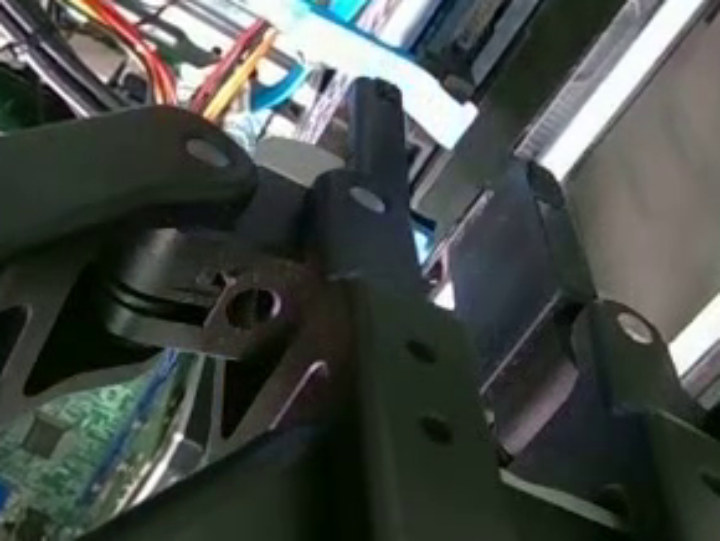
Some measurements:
### the depth at the spot at 400,522?
Around 71 millimeters

### the depth at the spot at 425,433?
Around 85 millimeters

### the depth at the spot at 316,189?
Around 119 millimeters

### the depth at the spot at 48,452?
Around 429 millimeters

### the depth at the spot at 363,135?
Around 136 millimeters

### the depth at the spot at 661,38?
Around 172 millimeters

### Distance of the spot at 698,420 from the lens?
Around 117 millimeters

### So how far is the spot at 363,135 from the spot at 661,38?
Around 68 millimeters

